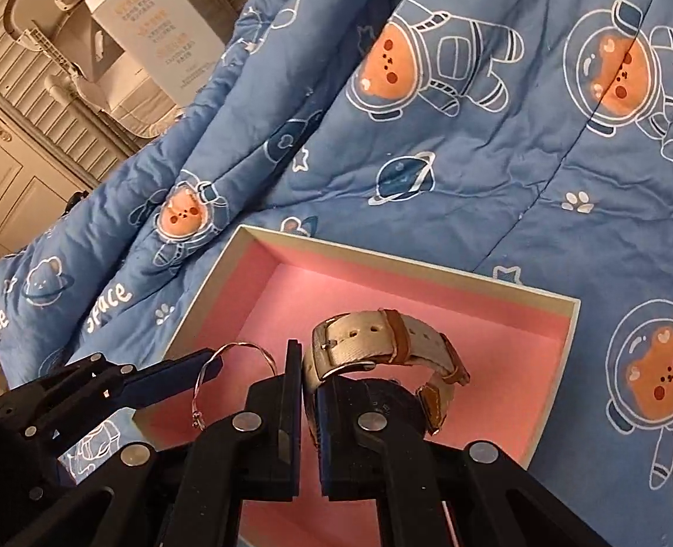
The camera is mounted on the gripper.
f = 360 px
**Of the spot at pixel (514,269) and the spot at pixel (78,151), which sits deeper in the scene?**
spot at pixel (78,151)

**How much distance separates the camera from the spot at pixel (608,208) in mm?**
167

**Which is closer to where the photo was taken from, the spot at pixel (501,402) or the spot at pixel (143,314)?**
spot at pixel (501,402)

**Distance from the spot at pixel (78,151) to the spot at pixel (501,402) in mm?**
1494

